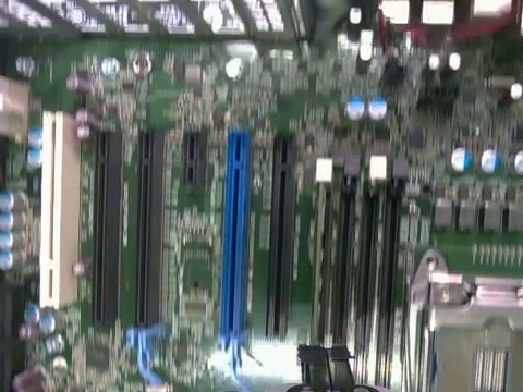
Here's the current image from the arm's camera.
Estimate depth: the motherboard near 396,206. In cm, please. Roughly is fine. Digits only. 19
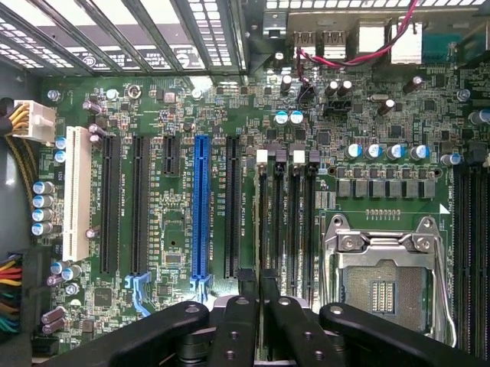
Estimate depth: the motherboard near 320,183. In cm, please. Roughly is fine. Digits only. 19
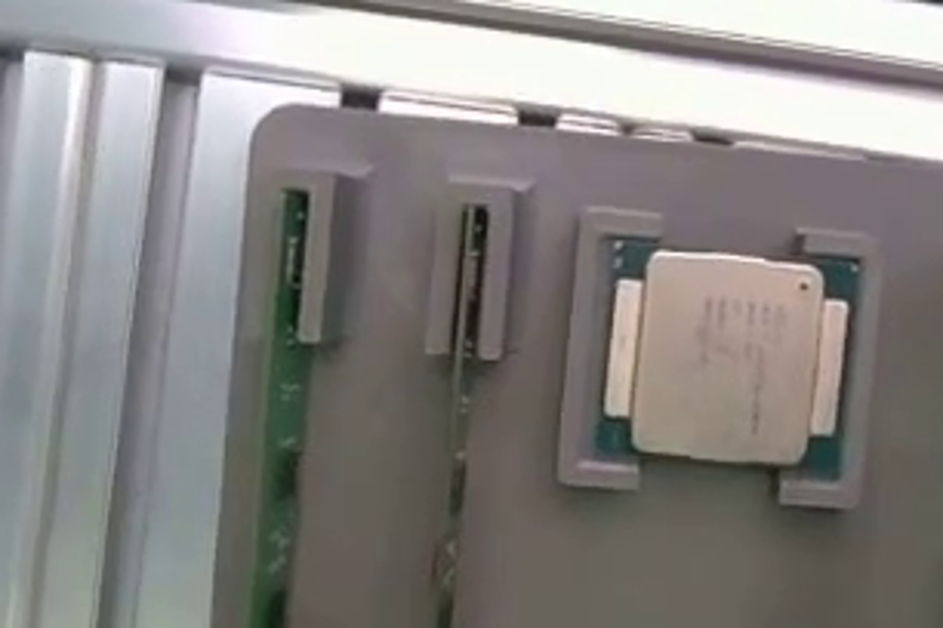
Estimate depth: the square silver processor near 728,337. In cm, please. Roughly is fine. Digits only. 25
